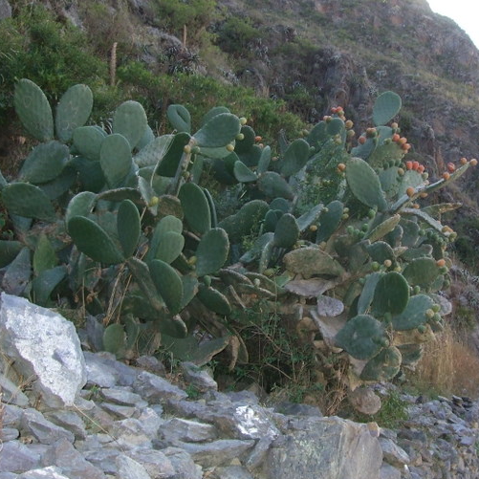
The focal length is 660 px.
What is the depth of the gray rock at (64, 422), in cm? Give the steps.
Endpoints: (46, 412), (84, 438)
Real size ≈ 16.6 cm
Size in the image = √((84 - 46)² + (438 - 412)²) = 46 px
Depth = focal length × real size / size in the image = 660 × 16.6 / 46 = 238.2 cm
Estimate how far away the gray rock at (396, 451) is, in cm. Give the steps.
Endpoints: (378, 439), (409, 463)
Real size ≈ 21.5 cm
Size in the image = √((409 - 378)² + (463 - 439)²) = 39 px
Depth = focal length × real size / size in the image = 660 × 21.5 / 39 = 363.8 cm
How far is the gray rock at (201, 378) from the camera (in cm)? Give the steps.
Endpoints: (180, 365), (217, 389)
Real size ≈ 22.6 cm
Size in the image = √((217 - 180)² + (389 - 365)²) = 44 px
Depth = focal length × real size / size in the image = 660 × 22.6 / 44 = 339.0 cm
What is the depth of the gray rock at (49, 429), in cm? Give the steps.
Endpoints: (21, 413), (73, 442)
Real size ≈ 19.9 cm
Size in the image = √((73 - 21)² + (442 - 413)²) = 60 px
Depth = focal length × real size / size in the image = 660 × 19.9 / 60 = 218.9 cm
